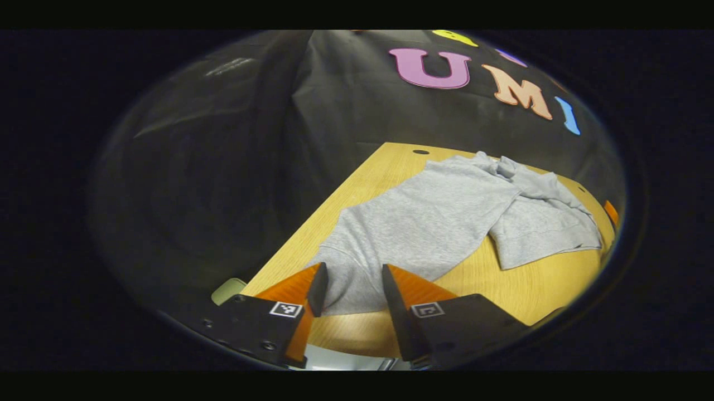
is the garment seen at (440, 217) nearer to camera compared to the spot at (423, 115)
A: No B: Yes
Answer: B
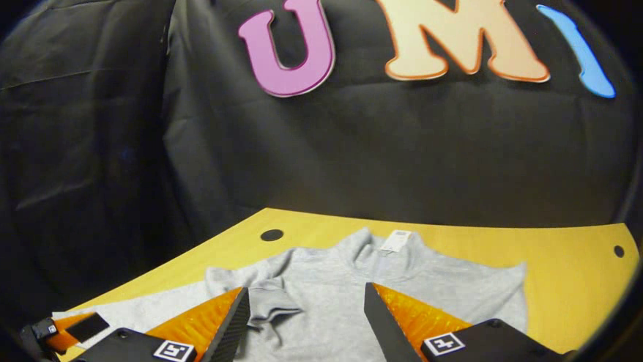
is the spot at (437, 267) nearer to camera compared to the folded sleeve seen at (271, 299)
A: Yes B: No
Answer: B
